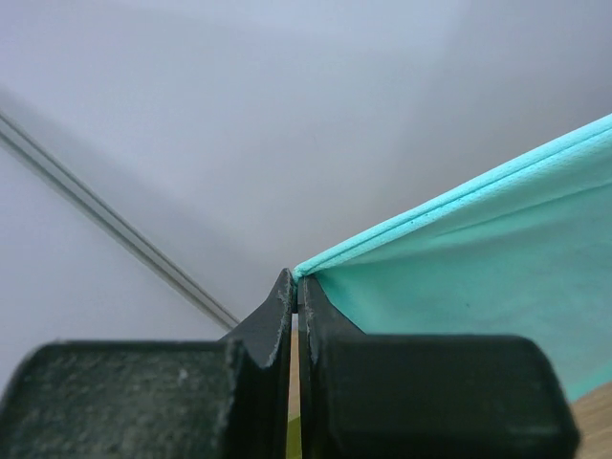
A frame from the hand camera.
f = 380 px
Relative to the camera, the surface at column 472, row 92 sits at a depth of 26.4 inches.
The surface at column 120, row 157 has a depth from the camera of 24.4 inches.
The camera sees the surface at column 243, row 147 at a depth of 25.6 inches.
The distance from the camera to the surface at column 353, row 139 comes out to 26.7 inches.
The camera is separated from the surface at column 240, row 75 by 23.0 inches.
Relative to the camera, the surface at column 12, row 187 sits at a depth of 21.3 inches.
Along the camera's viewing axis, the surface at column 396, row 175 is 29.3 inches out.
